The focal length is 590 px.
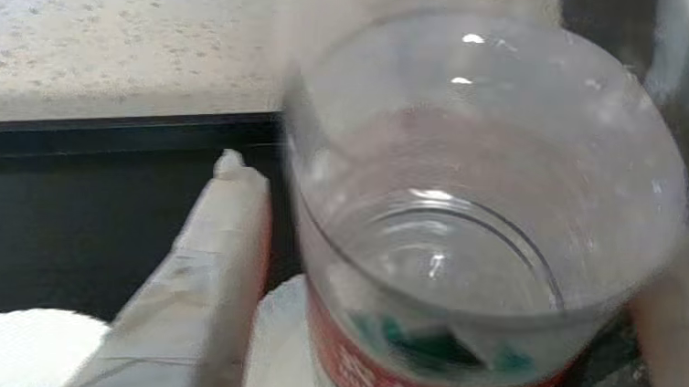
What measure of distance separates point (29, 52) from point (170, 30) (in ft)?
0.199

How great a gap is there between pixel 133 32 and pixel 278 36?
0.066 metres

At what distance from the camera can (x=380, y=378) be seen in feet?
0.323

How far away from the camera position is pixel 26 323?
0.186 m

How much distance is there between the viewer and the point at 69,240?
0.215m

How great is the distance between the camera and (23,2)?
29.4 centimetres

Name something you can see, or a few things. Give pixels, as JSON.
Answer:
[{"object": "clear water bottle", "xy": [442, 356]}]

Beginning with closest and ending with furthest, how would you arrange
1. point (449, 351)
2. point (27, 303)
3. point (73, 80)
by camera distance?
point (449, 351)
point (27, 303)
point (73, 80)

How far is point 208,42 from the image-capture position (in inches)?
11.27

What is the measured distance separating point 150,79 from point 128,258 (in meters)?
0.093

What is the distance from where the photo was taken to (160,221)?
0.222 m

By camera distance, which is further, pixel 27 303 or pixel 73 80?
pixel 73 80

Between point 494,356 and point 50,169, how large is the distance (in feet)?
0.655

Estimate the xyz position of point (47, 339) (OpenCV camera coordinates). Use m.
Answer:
(-0.091, 0.045, 0.185)

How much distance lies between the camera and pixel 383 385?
10.0 centimetres

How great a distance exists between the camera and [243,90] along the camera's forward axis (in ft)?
0.882

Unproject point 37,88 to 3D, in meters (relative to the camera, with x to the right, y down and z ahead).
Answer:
(-0.130, -0.044, 0.263)
